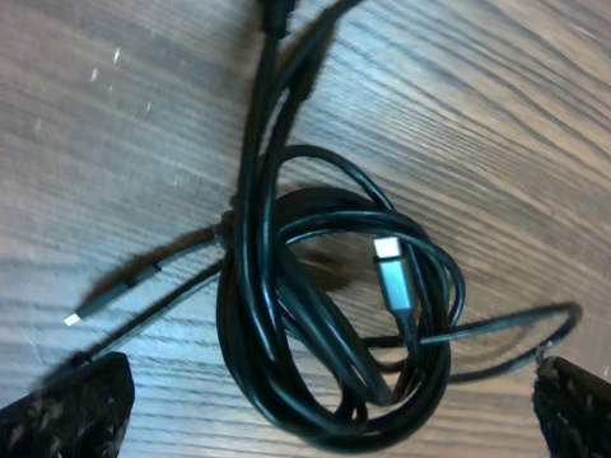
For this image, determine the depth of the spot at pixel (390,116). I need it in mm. 170mm
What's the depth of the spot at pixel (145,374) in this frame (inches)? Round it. 8in
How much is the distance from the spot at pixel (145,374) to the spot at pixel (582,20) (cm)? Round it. 25cm
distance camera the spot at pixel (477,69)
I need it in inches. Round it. 7in
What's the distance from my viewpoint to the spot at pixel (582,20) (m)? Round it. 0.17m
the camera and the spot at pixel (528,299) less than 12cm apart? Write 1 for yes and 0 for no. 0
